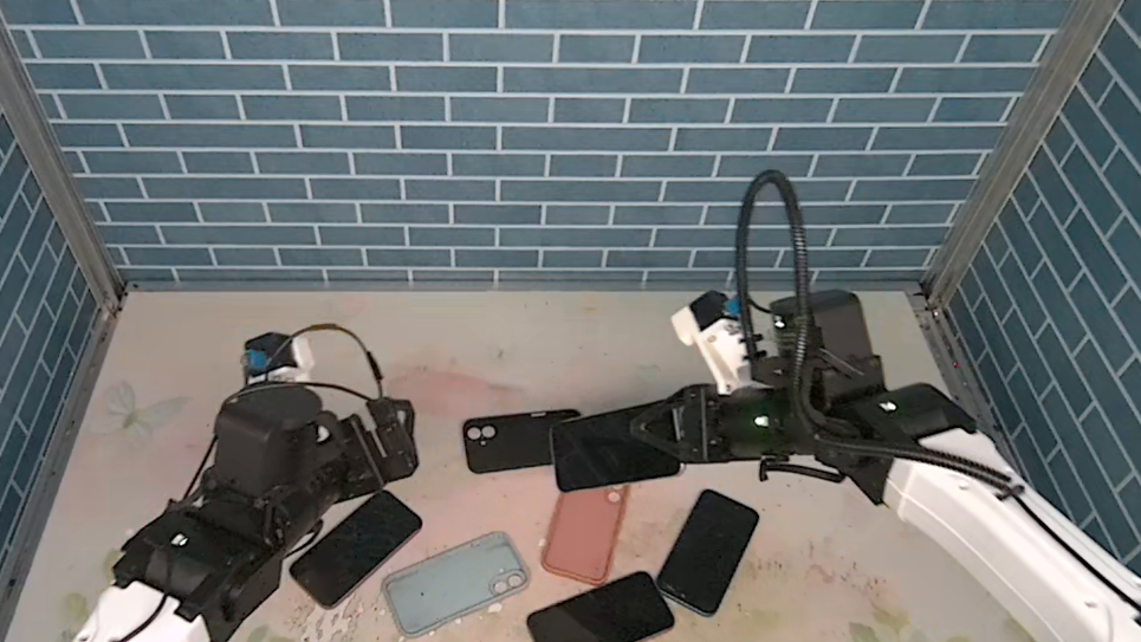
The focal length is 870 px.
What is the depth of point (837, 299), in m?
0.641
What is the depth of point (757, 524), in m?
0.990
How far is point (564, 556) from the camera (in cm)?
97.3
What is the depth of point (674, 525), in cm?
99.5
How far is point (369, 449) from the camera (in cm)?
68.2
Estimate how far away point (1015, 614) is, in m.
0.511
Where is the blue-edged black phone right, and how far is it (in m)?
(700, 577), 0.940 m
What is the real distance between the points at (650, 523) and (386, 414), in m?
0.427
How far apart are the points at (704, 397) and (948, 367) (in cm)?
65.3
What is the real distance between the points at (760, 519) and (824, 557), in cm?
7.9
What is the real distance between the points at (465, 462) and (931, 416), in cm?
57.2
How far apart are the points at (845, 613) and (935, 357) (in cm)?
43.7
